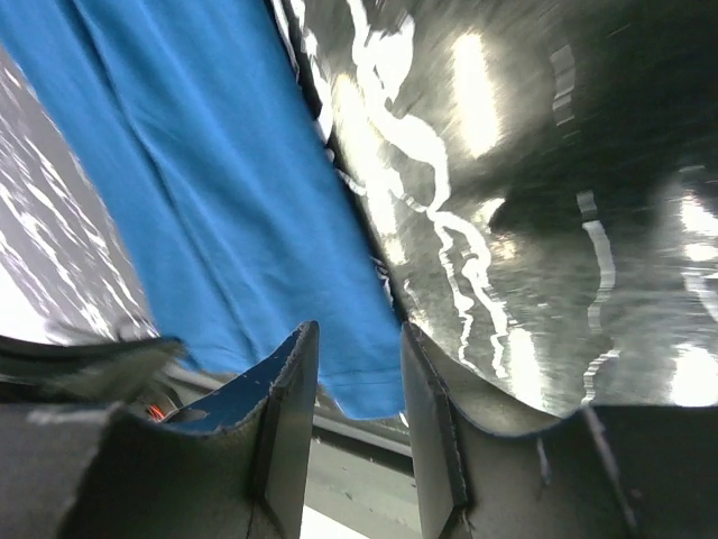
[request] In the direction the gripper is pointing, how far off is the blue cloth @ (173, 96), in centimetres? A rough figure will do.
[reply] 12
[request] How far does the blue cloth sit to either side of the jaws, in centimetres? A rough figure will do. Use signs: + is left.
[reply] +9
